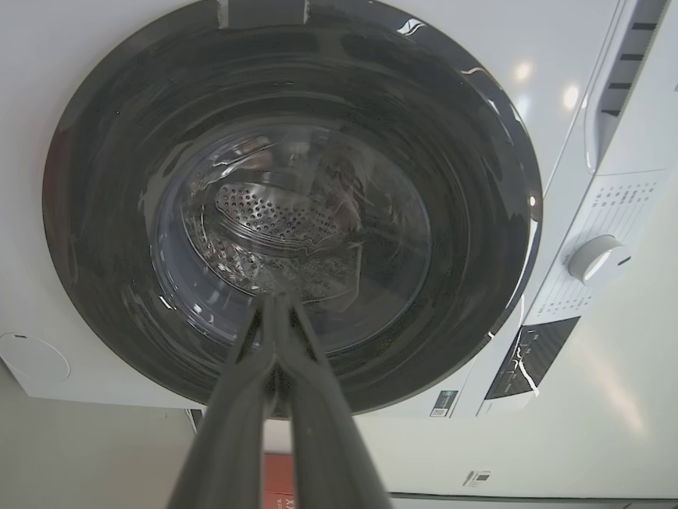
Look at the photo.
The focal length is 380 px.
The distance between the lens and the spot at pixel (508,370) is 22 inches.
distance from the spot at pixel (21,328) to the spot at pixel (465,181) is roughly 23 inches
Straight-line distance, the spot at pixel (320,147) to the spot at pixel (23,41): 11 inches.
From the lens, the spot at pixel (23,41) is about 11 inches away.
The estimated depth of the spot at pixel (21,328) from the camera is 18 inches.
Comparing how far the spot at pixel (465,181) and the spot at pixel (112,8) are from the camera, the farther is the spot at pixel (465,181).
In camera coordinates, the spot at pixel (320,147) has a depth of 15 inches.
